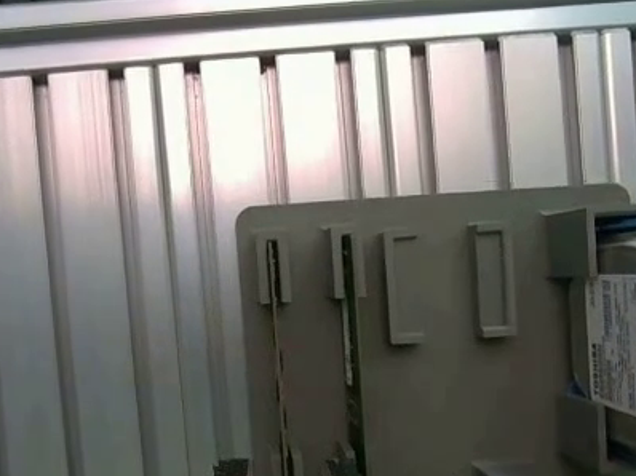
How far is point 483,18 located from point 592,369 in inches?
7.46

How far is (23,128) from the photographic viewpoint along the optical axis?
31.8cm

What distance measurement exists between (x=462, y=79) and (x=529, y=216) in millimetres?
81

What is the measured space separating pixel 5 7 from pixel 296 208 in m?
0.18

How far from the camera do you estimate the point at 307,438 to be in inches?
12.38

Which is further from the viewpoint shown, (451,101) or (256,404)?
(451,101)

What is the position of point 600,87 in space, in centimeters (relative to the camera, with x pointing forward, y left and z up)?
(35.8, -14.9, 7.9)

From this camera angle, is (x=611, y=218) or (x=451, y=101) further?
(x=451, y=101)

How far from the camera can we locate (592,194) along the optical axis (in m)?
0.35

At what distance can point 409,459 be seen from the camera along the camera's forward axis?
32.2cm

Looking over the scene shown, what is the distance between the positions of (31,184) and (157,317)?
95 millimetres

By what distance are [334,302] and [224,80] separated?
0.13 metres

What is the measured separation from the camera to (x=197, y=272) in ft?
1.06

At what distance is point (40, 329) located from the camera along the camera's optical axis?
311mm

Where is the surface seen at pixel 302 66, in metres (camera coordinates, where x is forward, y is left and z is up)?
(0.339, 0.009, 0.090)

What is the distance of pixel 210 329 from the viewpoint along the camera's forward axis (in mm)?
321

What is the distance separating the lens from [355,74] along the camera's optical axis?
34.2 cm

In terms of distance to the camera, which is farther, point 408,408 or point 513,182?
point 513,182

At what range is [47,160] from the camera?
32.1 cm

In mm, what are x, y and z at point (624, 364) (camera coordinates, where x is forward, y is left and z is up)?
(287, -134, -57)

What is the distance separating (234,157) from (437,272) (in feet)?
0.40
